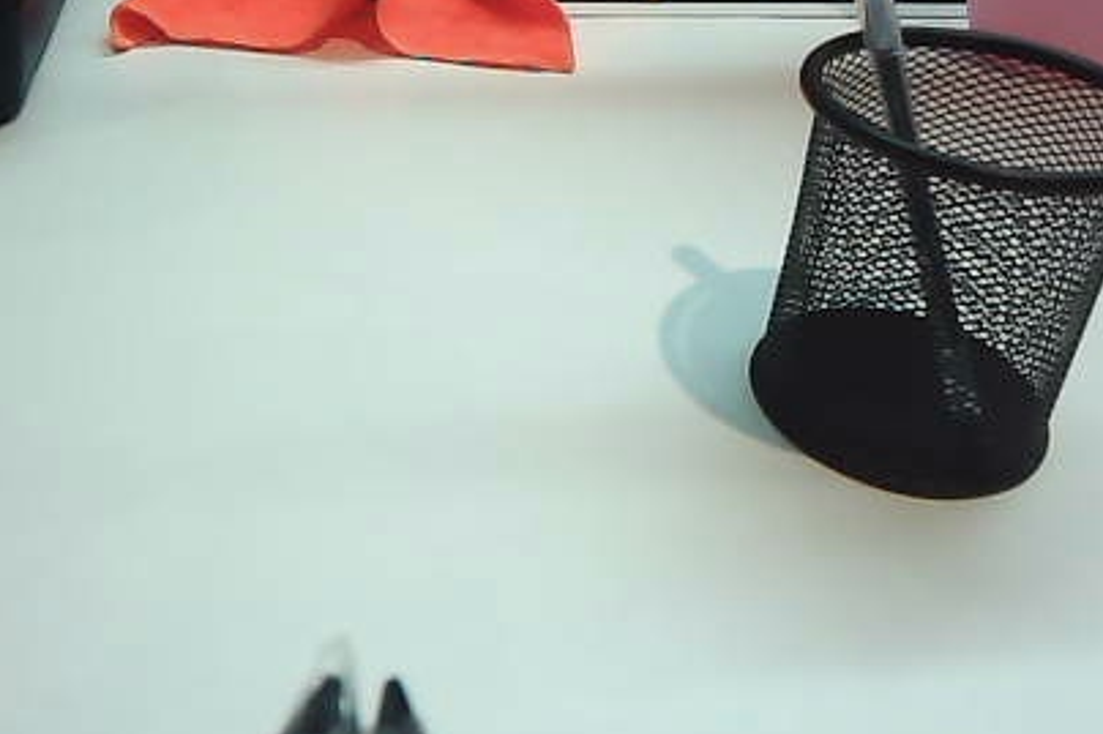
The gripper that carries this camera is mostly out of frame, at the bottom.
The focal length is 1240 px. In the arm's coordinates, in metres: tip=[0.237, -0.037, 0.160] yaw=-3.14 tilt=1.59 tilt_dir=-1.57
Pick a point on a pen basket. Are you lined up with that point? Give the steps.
Pen basket: pixel (948, 255)
Where the gripper would land, going straight down: below the picture
Offset right in the picture: about 0.122 m
Offset up in the picture: about 0.197 m
Picture right, in the arm's axes = (cos(yaw), sin(yaw)) = (cos(-3.14), sin(-3.14)) = (-1.000, -0.002)
Picture up, in the arm's axes = (-sin(yaw), cos(yaw)) = (0.002, -1.000)
Move = offset right * picture right + offset up * picture up = 0.122 * (-1.000, -0.002) + 0.197 * (0.002, -1.000) = (-0.122, -0.197) m
Target = tip + move = (0.237, -0.037) + (-0.122, -0.197) = (0.115, -0.234) m
Length of the move = sqrt((-0.122)^2 + (-0.197)^2) = 0.232 m
Lined up (within 0.02 m)? 0.232 >= 0.02, so no
